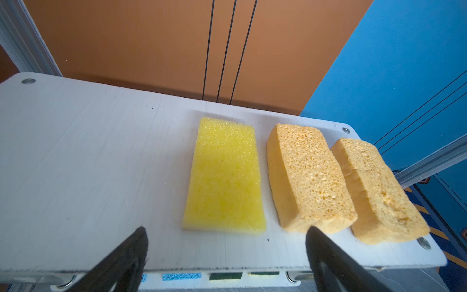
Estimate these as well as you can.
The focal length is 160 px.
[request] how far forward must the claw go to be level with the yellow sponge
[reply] approx. 6.1cm
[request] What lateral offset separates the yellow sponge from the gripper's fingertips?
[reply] left 0.2cm
